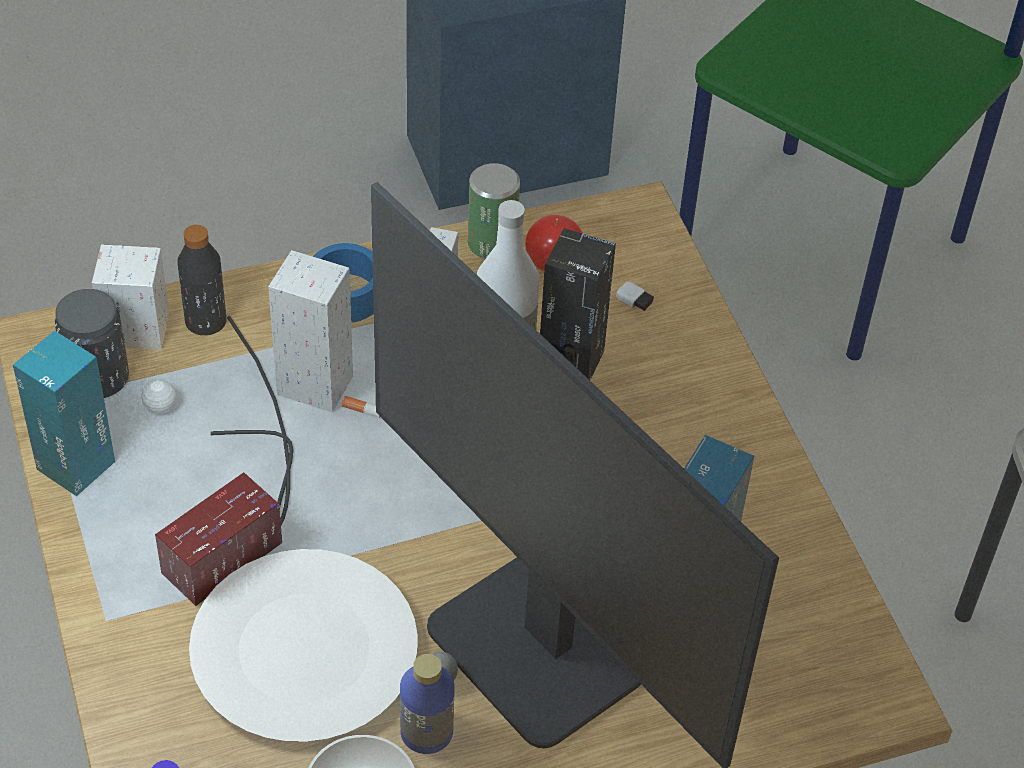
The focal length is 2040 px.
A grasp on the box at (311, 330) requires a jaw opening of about 0.3 ft.
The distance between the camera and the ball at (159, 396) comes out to 8.2 ft.
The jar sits 8.1 ft from the camera.
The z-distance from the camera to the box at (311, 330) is 8.0 ft.
